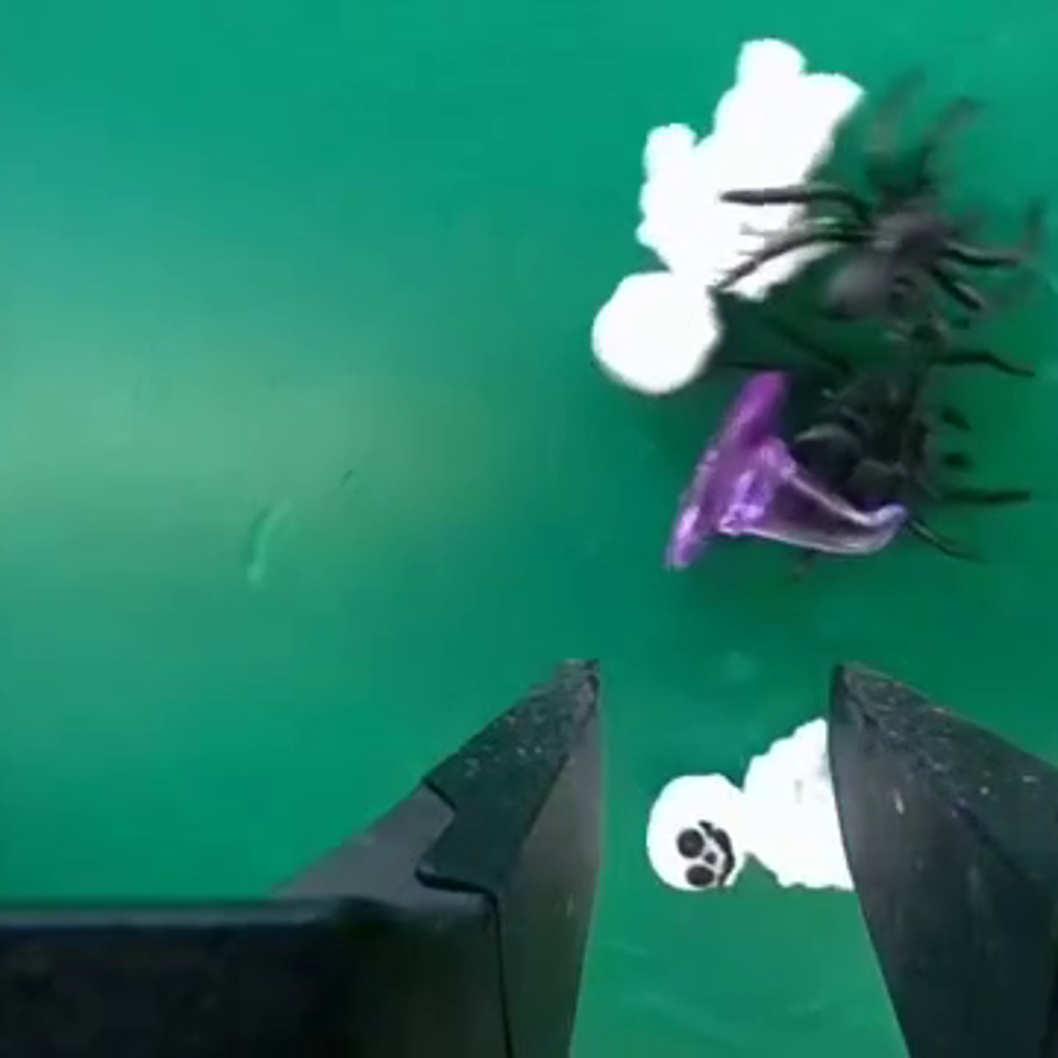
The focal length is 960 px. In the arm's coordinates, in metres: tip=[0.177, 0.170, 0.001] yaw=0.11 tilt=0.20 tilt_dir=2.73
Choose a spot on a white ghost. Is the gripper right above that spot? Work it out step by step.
White ghost: at (715, 218)
Going straight down, the gripper lands at: (726, 672)
Offset right in the picture ≈ 0.000 m
Offset up in the picture ≈ 0.053 m
Picture right, in the arm's axes = (cos(yaw), sin(yaw)) = (cos(0.11), sin(0.11)) = (0.994, 0.110)
Picture up, in the arm's axes = (-sin(yaw), cos(yaw)) = (-0.110, 0.994)
Move = offset right * picture right + offset up * picture up = 0.000 * (0.994, 0.110) + 0.053 * (-0.110, 0.994) = (-0.006, 0.053) m
Target = tip + move = (0.177, 0.170) + (-0.006, 0.053) = (0.171, 0.223) m
Distance to move = sqrt((-0.006)^2 + 0.053^2) = 0.053 m
Lined up (within 0.02 m)? 0.053 >= 0.02, so no
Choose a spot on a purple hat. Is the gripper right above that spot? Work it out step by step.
Purple hat: at (753, 506)
Going straight down, the gripper lands at: (726, 672)
Offset right in the picture ≈ 0.004 m
Offset up in the picture ≈ 0.023 m
Picture right, in the arm's axes = (cos(yaw), sin(yaw)) = (cos(0.11), sin(0.11)) = (0.994, 0.110)
Picture up, in the arm's axes = (-sin(yaw), cos(yaw)) = (-0.110, 0.994)
Move = offset right * picture right + offset up * picture up = 0.004 * (0.994, 0.110) + 0.023 * (-0.110, 0.994) = (0.001, 0.023) m
Target = tip + move = (0.177, 0.170) + (0.001, 0.023) = (0.178, 0.193) m
Distance to move = sqrt(0.001^2 + 0.023^2) = 0.023 m
Lined up (within 0.02 m)? 0.023 >= 0.02, so no
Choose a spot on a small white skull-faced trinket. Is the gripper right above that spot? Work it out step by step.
Small white skull-faced trinket: at (733, 839)
Going straight down, the gripper lands at: (726, 672)
Offset right in the picture ≈ 0.001 m
Offset up in the picture ≈ -0.023 m
Picture right, in the arm's axes = (cos(yaw), sin(yaw)) = (cos(0.11), sin(0.11)) = (0.994, 0.110)
Picture up, in the arm's axes = (-sin(yaw), cos(yaw)) = (-0.110, 0.994)
Move = offset right * picture right + offset up * picture up = 0.001 * (0.994, 0.110) + (-0.023) * (-0.110, 0.994) = (0.004, -0.023) m
Target = tip + move = (0.177, 0.170) + (0.004, -0.023) = (0.181, 0.147) m
Distance to move = sqrt(0.004^2 + (-0.023)^2) = 0.023 m
Lined up (within 0.02 m)? 0.023 >= 0.02, so no
